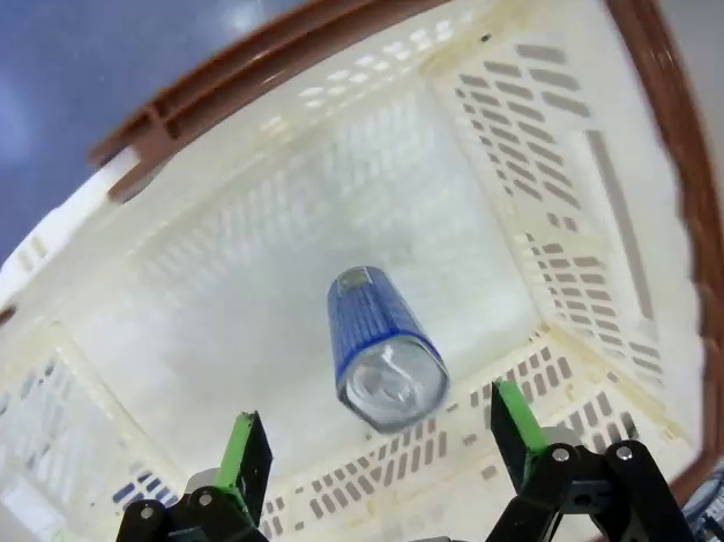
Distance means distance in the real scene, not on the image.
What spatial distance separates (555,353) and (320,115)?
24.8cm

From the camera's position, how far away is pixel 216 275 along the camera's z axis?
28.4 centimetres

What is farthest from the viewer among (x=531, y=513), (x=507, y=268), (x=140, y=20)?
(x=507, y=268)

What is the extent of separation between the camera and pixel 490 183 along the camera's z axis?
28.6 cm

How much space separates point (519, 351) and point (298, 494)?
0.220 metres

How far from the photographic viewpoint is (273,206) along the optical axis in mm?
278

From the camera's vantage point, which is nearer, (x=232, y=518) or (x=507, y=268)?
(x=232, y=518)

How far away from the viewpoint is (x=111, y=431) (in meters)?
0.294

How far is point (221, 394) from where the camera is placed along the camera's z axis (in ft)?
1.007

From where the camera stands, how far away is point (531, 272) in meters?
0.302

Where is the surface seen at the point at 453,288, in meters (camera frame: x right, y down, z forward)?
(0.070, 0.014, 0.316)

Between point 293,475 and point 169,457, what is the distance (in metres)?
0.112

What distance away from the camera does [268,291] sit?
0.963ft

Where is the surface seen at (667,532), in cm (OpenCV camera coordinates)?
(8.2, 6.9, 7.3)

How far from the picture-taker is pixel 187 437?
313 millimetres

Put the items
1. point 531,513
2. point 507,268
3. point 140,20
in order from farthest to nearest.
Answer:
point 507,268 > point 140,20 > point 531,513

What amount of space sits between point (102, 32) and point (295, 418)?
0.334 metres

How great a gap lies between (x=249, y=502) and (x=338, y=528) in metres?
0.201

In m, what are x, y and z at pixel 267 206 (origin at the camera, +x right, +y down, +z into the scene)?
(-0.064, -0.044, 0.278)

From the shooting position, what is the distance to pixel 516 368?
316mm

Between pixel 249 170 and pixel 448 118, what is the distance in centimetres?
14.2

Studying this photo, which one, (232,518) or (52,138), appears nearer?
(232,518)

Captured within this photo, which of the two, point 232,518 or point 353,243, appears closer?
point 232,518
